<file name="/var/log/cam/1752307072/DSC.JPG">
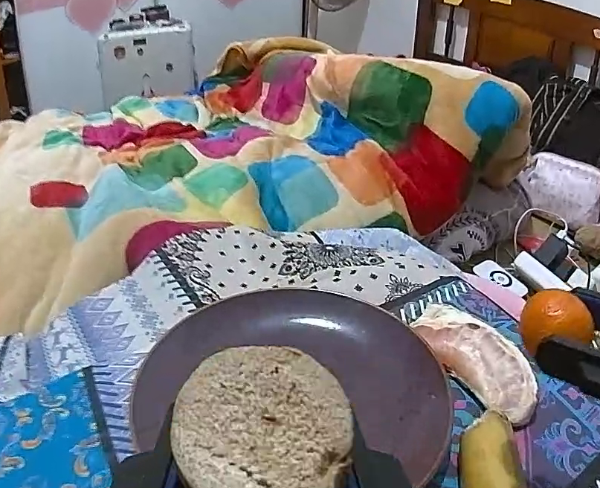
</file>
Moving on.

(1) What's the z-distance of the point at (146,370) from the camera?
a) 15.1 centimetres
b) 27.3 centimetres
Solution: b
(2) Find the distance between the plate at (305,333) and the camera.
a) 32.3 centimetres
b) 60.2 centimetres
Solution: a
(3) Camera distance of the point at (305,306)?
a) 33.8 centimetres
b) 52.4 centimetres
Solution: a
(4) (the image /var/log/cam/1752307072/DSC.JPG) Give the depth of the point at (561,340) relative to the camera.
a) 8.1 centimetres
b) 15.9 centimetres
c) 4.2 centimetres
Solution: b
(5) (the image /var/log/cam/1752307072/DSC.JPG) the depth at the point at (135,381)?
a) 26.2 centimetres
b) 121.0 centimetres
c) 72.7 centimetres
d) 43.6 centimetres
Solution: a
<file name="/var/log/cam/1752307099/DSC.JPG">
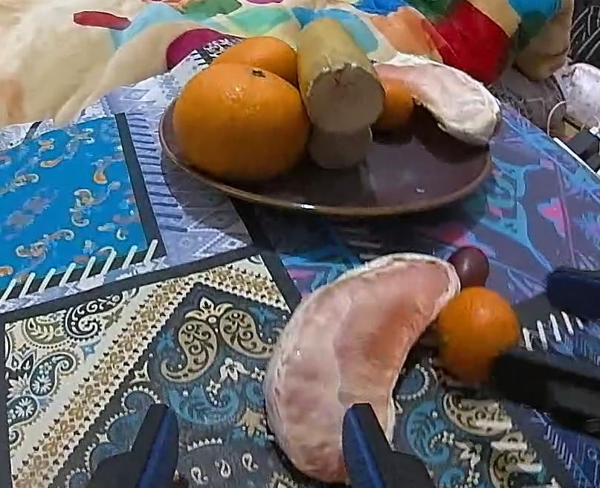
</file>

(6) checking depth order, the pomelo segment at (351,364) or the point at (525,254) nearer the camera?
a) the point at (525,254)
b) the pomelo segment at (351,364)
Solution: b
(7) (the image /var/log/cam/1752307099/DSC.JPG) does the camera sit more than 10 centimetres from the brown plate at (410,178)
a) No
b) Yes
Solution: b
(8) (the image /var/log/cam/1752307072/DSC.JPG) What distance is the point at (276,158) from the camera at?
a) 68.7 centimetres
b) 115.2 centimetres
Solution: a
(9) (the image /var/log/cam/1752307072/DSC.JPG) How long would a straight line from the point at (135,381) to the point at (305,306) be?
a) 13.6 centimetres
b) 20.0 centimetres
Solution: a
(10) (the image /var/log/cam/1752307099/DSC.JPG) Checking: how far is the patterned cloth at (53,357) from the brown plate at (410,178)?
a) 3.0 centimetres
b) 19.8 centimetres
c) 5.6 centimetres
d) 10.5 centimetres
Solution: b
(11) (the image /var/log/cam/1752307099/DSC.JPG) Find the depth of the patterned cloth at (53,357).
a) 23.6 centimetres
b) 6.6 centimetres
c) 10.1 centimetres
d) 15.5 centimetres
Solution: d
